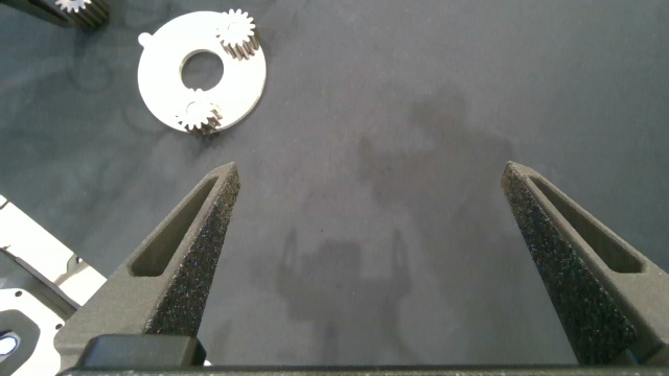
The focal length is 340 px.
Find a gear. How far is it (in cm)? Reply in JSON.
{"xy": [235, 31], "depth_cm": 35.4}
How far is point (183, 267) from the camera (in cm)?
8.1
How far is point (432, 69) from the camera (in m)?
0.372
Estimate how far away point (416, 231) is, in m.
0.349
